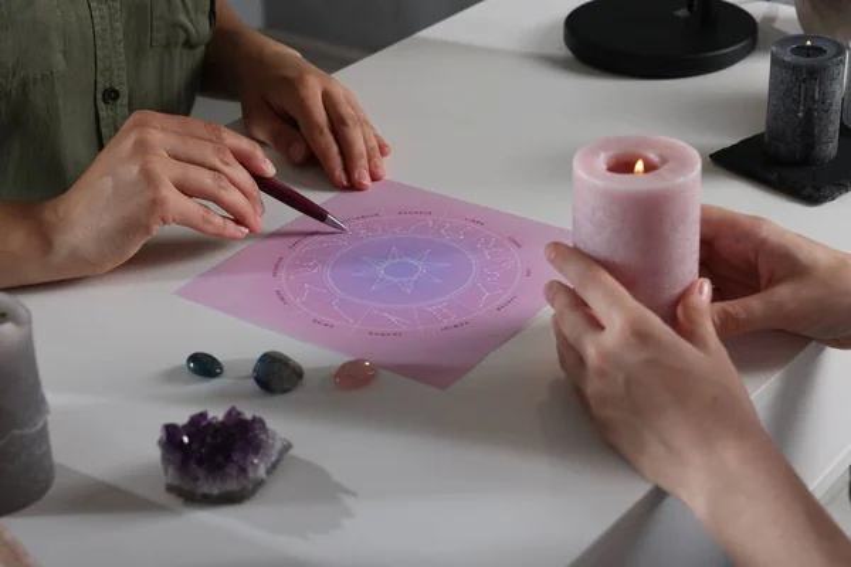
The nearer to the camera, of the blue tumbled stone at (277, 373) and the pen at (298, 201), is the blue tumbled stone.
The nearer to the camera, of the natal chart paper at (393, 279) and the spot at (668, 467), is the spot at (668, 467).
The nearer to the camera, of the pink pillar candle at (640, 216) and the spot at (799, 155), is the pink pillar candle at (640, 216).
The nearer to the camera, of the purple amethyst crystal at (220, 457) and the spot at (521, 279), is the purple amethyst crystal at (220, 457).
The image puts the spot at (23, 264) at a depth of 118.7 cm.
